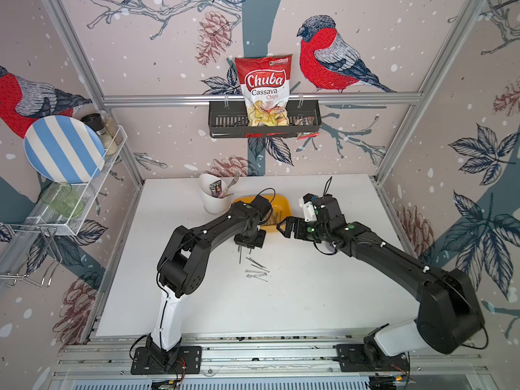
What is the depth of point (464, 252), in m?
0.80
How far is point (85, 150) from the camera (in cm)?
78.2
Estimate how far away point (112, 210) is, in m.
1.16
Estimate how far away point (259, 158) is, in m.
1.21
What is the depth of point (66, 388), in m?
0.72
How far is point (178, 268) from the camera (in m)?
0.55
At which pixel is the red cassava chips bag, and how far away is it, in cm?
(265, 81), 81.6 cm
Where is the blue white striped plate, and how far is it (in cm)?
(67, 150), 74.5 cm
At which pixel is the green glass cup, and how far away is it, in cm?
(61, 195), 70.3 cm
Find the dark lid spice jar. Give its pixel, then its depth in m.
(95, 120), 0.809 m
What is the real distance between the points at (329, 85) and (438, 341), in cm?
85.1
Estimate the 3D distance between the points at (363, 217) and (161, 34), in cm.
103.2
